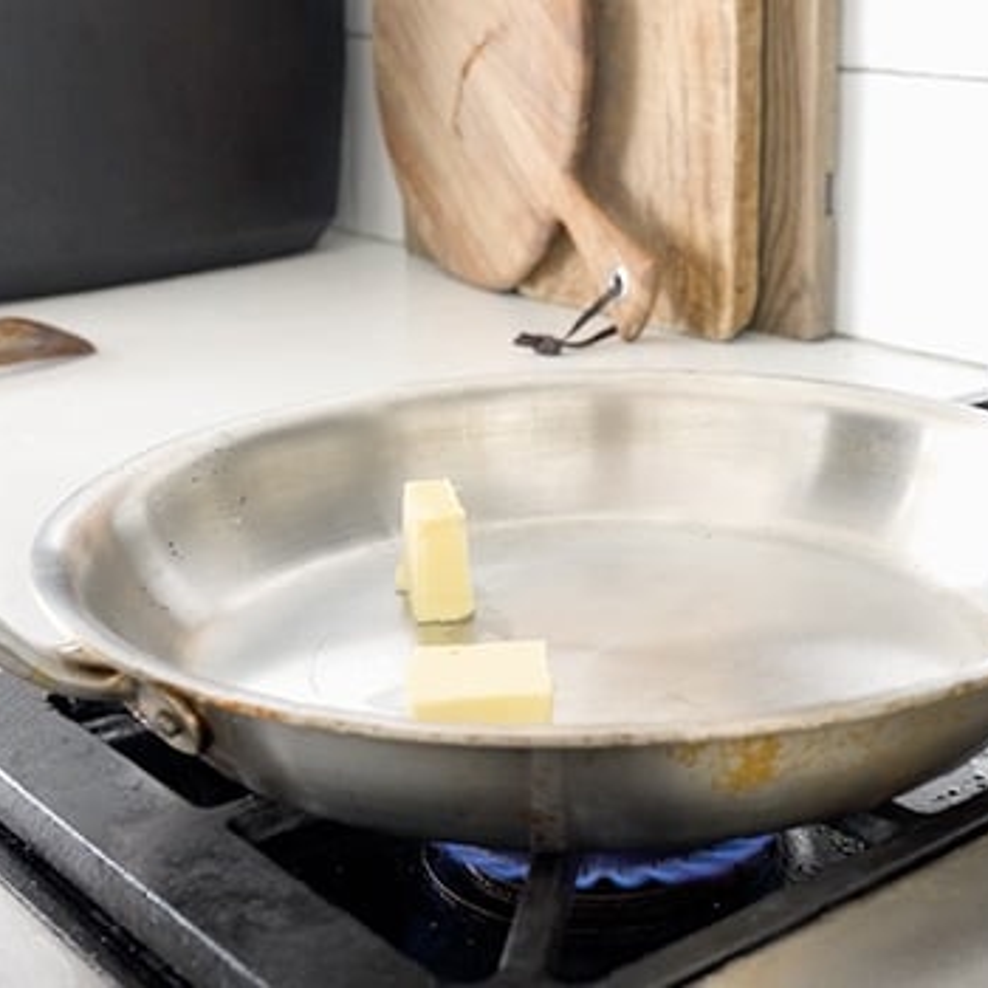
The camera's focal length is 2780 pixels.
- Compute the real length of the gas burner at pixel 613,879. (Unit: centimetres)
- Probably 9.3 centimetres.
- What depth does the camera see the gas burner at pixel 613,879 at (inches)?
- Looks like 28.9 inches.
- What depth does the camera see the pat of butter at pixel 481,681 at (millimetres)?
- The pat of butter at pixel 481,681 sits about 711 millimetres away.
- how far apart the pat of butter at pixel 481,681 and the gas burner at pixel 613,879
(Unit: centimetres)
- Roughly 6.8 centimetres.
